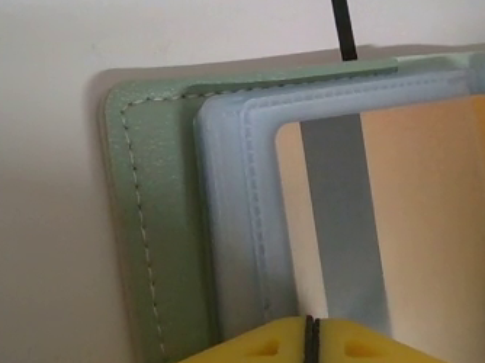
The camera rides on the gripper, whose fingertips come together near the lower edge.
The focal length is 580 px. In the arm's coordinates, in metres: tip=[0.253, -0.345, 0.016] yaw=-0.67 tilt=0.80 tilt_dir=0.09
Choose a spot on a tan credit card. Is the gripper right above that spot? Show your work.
Tan credit card: at (394, 192)
Spot straight below the gripper: (276, 333)
Error right in the picture ≈ 0.019 m
Error up in the picture ≈ 0.025 m
Picture right, in the arm's axes = (cos(yaw), sin(yaw)) = (cos(-0.67), sin(-0.67)) = (0.784, -0.621)
Picture up, in the arm's axes = (-sin(yaw), cos(yaw)) = (0.621, 0.784)
Move = error right × picture right + error up × picture up = 0.019 × (0.784, -0.621) + 0.025 × (0.621, 0.784) = (0.030, 0.008) m
Target = tip + move = (0.253, -0.345) + (0.030, 0.008) = (0.283, -0.337) m
Distance to move = √(0.030² + 0.008²) = 0.031 m
Lined up (within 0.02 m)? 0.031 ≥ 0.02, so no
